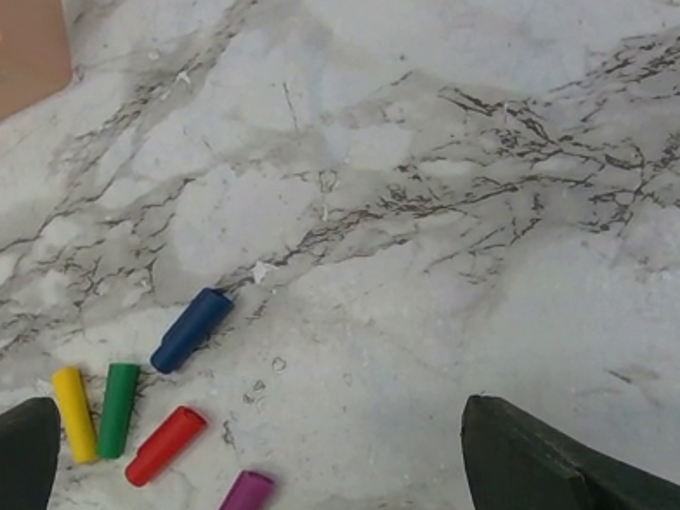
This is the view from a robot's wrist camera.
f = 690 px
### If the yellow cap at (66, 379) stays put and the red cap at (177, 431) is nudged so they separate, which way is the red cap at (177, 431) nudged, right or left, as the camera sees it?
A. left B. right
B. right

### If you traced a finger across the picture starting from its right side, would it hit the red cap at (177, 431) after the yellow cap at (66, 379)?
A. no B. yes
A. no

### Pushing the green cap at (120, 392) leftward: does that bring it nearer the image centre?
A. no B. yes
A. no

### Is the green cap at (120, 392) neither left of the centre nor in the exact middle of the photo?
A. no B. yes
A. no

